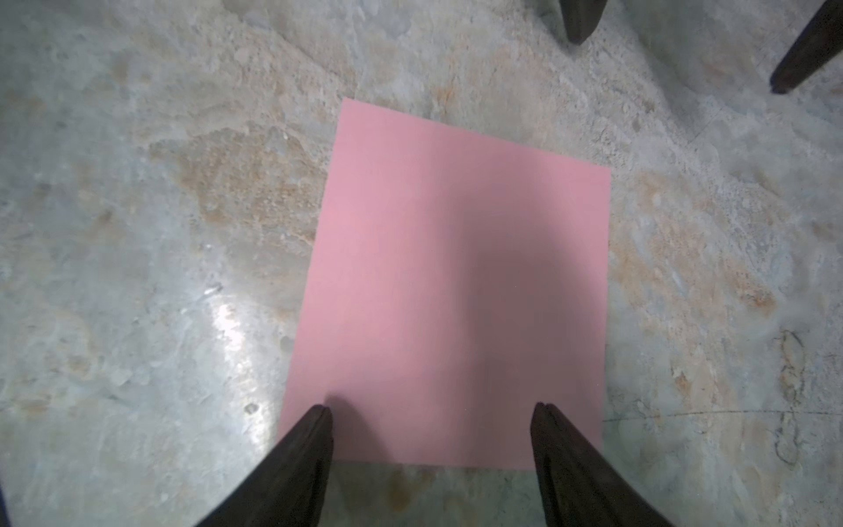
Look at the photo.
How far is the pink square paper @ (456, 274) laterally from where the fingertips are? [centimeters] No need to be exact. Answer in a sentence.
The left/right gap between the gripper fingers and the pink square paper measures 1 cm right.
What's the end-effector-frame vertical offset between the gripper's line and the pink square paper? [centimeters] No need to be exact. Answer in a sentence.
On the wrist cam picture, the pink square paper is away from where the fingers aim, vertically, by 3 cm up.
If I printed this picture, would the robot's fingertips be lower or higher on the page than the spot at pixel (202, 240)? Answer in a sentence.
In the picture, the robot's fingertips appear lower than the spot at pixel (202, 240).
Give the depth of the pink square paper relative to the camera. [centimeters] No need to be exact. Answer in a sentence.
Measured from the camera, the pink square paper is 12 cm away.
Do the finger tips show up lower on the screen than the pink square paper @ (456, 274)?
Yes.
